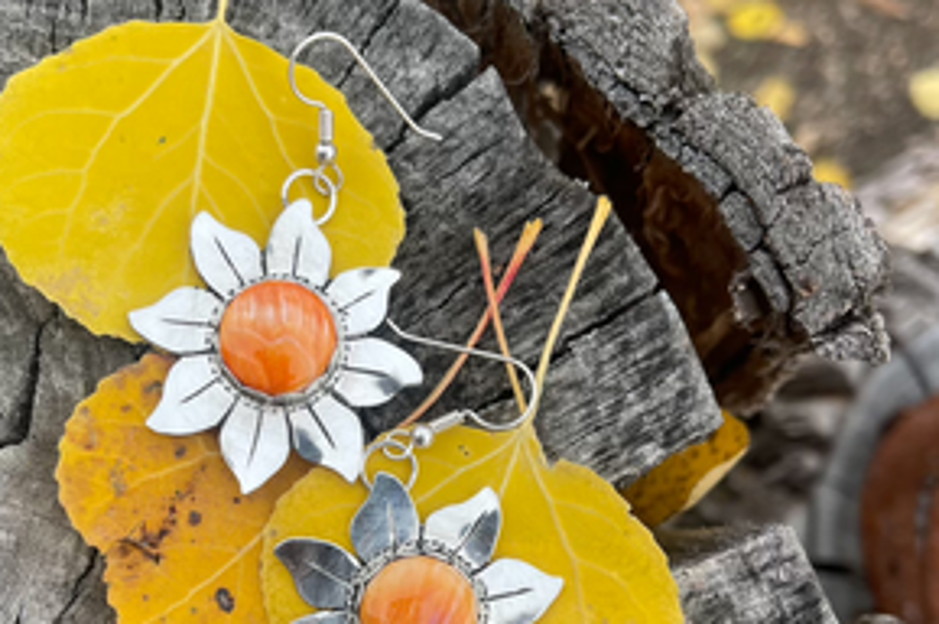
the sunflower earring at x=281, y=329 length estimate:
47 millimetres
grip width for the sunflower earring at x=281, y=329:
30 millimetres
